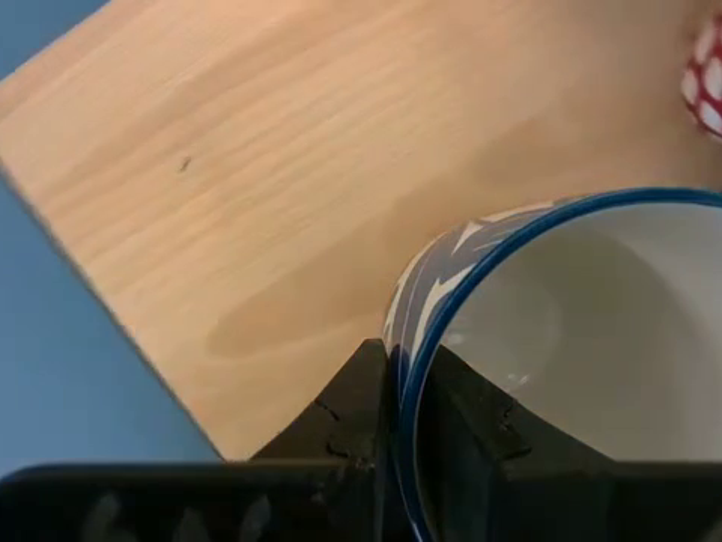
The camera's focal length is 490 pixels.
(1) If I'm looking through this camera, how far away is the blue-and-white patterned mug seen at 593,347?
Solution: 14.2 centimeters.
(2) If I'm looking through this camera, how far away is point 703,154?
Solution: 20.4 centimeters.
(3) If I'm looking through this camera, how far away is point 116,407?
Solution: 26.8 centimeters.
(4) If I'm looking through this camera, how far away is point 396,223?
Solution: 20.5 centimeters.
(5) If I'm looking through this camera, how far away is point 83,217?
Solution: 20.0 centimeters.
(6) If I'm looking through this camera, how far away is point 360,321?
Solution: 21.1 centimeters.
